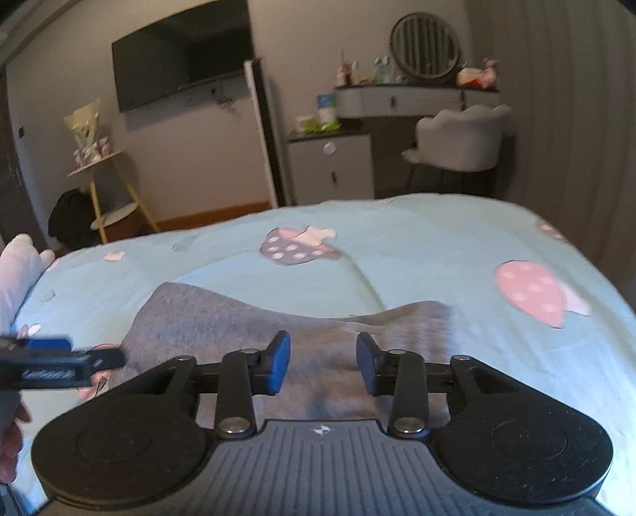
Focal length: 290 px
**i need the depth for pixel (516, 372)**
About 23.7cm

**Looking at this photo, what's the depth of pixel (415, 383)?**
About 7.5cm

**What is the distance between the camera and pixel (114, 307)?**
About 40.8cm

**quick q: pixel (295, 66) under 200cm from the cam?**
Yes

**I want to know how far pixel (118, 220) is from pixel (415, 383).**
About 209.9cm

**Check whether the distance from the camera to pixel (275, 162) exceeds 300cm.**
No

